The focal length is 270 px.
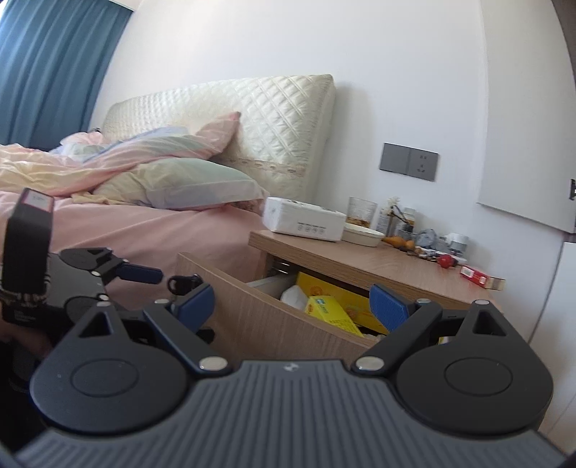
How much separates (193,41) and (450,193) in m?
1.535

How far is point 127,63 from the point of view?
68.22 inches

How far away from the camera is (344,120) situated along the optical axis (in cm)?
81.2

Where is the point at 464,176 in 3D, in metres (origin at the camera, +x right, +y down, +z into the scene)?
(0.483, -0.131, 0.632)

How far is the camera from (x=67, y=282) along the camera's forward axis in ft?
0.496

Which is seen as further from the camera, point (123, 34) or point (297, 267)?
point (123, 34)

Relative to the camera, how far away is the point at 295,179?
76.1cm

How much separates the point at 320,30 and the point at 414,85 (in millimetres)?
444

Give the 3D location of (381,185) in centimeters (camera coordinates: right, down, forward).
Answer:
(26.3, -11.0, 75.8)

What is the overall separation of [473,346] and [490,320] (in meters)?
0.026

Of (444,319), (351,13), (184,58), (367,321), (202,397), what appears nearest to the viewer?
(202,397)

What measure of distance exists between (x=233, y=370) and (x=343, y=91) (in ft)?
2.978

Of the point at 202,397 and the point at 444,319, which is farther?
the point at 444,319

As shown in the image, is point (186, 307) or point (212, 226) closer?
point (186, 307)

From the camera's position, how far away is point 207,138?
2.594ft

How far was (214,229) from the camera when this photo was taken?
1.708 feet

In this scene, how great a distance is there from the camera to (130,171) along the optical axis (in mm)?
486

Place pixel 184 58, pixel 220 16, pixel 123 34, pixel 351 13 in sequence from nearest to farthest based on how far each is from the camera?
pixel 351 13 → pixel 220 16 → pixel 184 58 → pixel 123 34

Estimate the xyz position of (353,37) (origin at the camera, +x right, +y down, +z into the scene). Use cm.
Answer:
(22.2, -66.5, 77.9)

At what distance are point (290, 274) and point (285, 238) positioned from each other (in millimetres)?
71

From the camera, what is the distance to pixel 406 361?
0.055 metres

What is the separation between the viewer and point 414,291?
0.299m

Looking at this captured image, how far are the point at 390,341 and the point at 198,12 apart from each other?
192.2 cm
